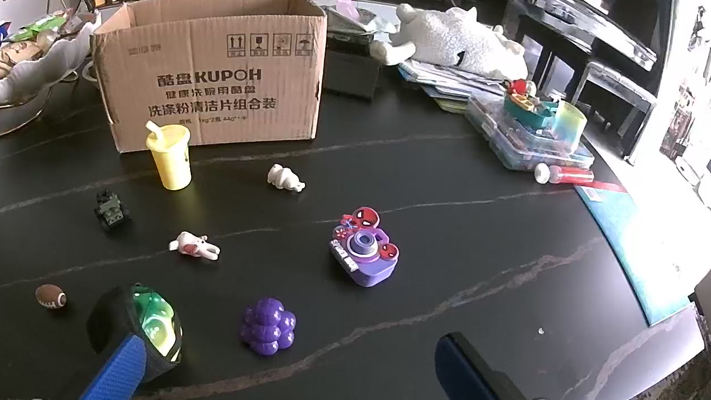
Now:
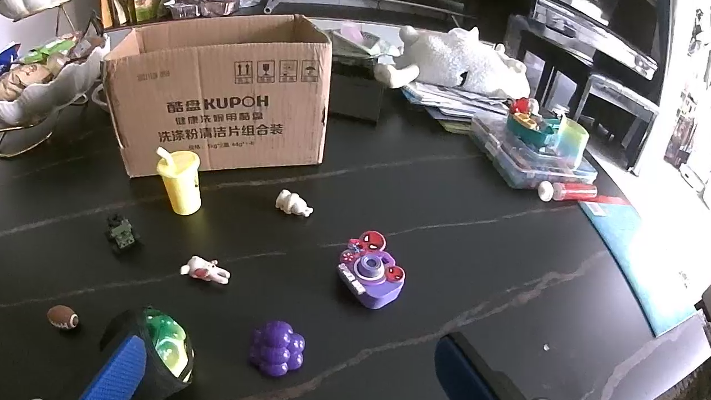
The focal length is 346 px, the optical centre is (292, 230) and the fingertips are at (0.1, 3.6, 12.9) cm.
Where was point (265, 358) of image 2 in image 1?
[256, 337]
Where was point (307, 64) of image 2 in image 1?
[302, 38]
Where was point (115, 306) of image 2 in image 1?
[103, 284]
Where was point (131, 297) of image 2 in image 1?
[120, 274]
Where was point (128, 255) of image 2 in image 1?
[118, 232]
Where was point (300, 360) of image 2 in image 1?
[290, 339]
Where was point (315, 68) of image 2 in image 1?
[310, 42]
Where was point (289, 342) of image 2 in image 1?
[280, 320]
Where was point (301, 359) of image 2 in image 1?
[292, 337]
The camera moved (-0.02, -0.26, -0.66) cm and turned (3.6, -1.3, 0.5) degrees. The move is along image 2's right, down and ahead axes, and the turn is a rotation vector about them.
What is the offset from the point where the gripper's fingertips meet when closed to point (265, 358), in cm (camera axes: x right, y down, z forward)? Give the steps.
Match in image 1: (256, 337)
Lens distortion: small
Without the rotation = (256, 337) rotated by (-3.6, 1.3, -0.5) degrees = (264, 361)
Disparity in y = 361 − 358 = 3 px, too small to triangulate
Estimated depth ≈ 22.0 cm
Right of the camera ≈ -1.8 cm
Down from the camera ≈ 8.6 cm
Offset = (right, down, depth) − fingertips = (-1.8, 8.6, 22.0) − (0.1, 3.6, 12.9) = (-1.9, 5.0, 9.1) cm
Between the fingers? no
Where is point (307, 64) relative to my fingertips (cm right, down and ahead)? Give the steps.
Match in image 1: (302, 38)
Lens distortion: too large to triangulate
Estimated depth ≈ 30.6 cm
Right of the camera ≈ 1.5 cm
Down from the camera ≈ -15.9 cm
Offset = (right, down, depth) − fingertips = (1.5, -15.9, 30.6) − (0.1, 3.6, 12.9) = (1.4, -19.5, 17.7) cm
Between the fingers? no
